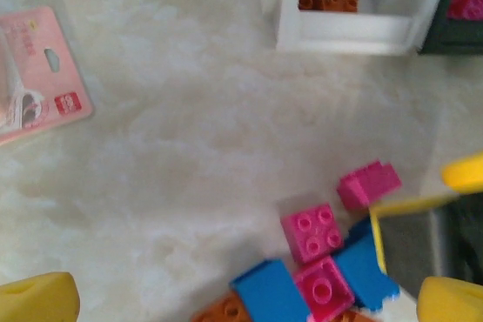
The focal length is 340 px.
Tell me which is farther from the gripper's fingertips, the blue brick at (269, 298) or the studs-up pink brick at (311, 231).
the studs-up pink brick
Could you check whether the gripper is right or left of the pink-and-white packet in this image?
right
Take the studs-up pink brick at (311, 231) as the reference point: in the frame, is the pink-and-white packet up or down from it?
up
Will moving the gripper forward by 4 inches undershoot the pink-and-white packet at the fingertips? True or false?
true
